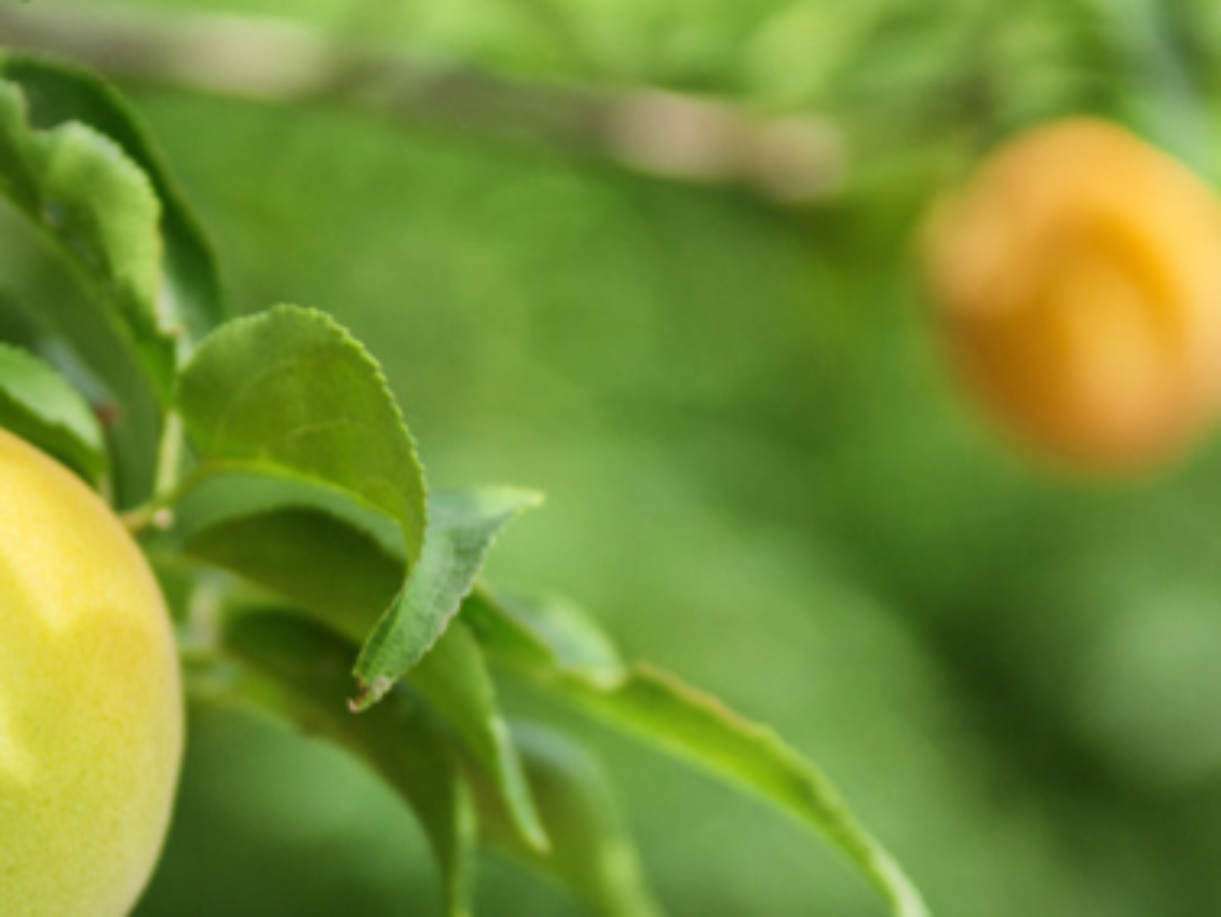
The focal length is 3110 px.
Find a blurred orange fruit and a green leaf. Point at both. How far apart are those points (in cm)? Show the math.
Blurred orange fruit: pixel (1096, 299), depth ≈ 46.1 cm
Green leaf: pixel (697, 740), depth ≈ 21.4 cm
Difference across the image ≈ 10.7 cm
Depth difference = 46.1 - 21.4 = 24.7 cm
Distance = √(difference across the image² + depth difference²) = √(10.7² + 24.7²) = 26.9 cm
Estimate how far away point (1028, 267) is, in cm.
45.0
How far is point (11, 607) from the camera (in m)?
0.19
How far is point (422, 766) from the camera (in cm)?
21.8
